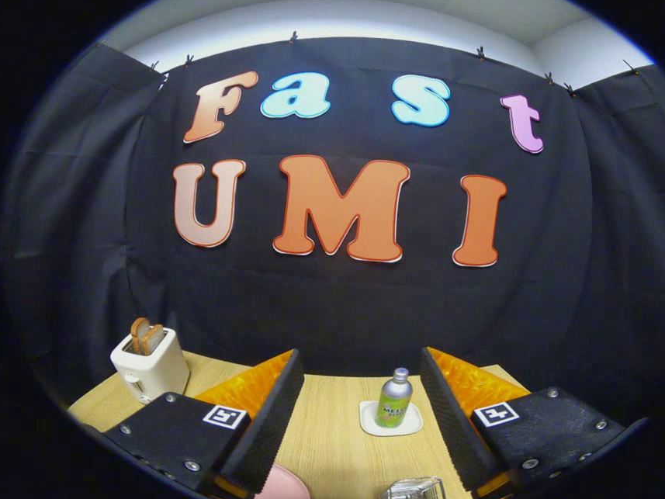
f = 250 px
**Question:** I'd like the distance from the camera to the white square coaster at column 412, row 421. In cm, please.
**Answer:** Depth: 40.7 cm.

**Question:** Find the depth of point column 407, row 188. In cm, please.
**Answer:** 61.7 cm, roughly.

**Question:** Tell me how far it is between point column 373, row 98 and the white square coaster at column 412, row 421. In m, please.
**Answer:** Best guess: 0.936 m.

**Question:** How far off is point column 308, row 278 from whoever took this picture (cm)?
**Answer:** About 69.3 cm.

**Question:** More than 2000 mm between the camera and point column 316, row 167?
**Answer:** No

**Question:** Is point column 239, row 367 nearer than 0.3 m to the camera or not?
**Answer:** No

